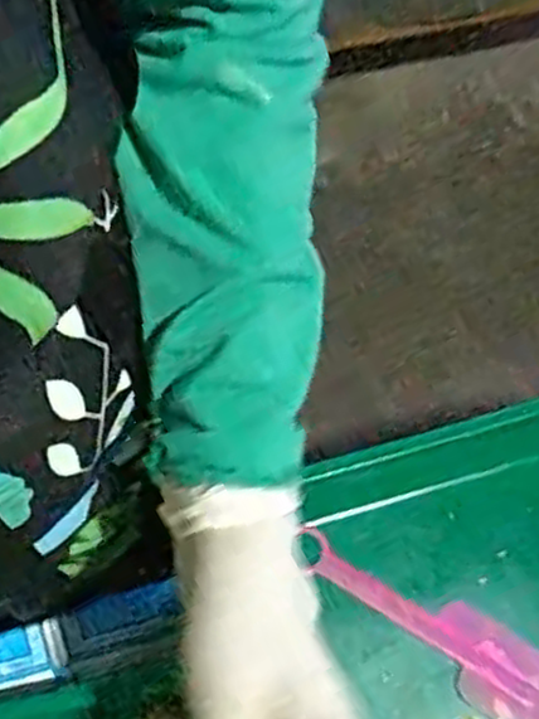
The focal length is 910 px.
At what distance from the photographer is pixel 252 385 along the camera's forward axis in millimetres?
351

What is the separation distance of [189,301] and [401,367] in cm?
111.1

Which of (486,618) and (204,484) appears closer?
(204,484)

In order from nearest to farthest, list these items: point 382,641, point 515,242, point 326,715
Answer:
point 326,715 → point 382,641 → point 515,242

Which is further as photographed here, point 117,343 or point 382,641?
point 382,641

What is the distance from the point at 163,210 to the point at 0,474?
0.380ft

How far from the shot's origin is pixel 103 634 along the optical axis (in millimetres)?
483

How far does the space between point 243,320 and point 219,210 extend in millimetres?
40

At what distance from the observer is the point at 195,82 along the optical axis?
34.2cm

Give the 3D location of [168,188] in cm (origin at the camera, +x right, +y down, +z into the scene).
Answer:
(-3.8, -6.1, 35.2)

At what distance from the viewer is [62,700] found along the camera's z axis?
18.57 inches

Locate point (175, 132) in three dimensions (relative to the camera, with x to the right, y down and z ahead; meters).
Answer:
(-0.034, -0.078, 0.344)

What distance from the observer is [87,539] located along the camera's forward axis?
443mm

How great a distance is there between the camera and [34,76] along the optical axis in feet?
0.68

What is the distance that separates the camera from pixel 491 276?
4.818ft

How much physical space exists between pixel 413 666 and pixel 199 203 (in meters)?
0.29

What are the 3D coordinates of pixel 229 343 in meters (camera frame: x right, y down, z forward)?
(-0.015, -0.005, 0.350)

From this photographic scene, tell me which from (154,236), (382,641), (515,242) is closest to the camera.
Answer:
(154,236)

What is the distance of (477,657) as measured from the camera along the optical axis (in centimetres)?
49.9

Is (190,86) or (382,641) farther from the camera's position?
(382,641)

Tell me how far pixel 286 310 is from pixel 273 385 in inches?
1.15

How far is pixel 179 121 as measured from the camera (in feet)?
1.13

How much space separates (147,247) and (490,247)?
3.900ft
